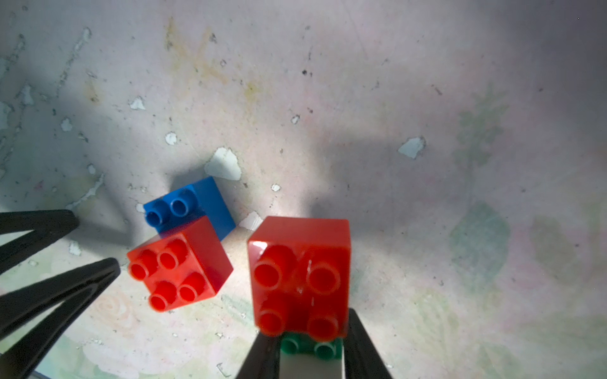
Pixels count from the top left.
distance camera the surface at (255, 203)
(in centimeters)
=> 12.3 centimeters.
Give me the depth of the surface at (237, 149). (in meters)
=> 0.117 meters.
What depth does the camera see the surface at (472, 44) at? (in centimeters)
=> 9.4 centimeters.
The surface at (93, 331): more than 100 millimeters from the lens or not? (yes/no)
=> Yes.
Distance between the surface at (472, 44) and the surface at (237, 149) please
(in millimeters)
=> 120 millimeters.
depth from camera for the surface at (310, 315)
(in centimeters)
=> 6.6 centimeters.
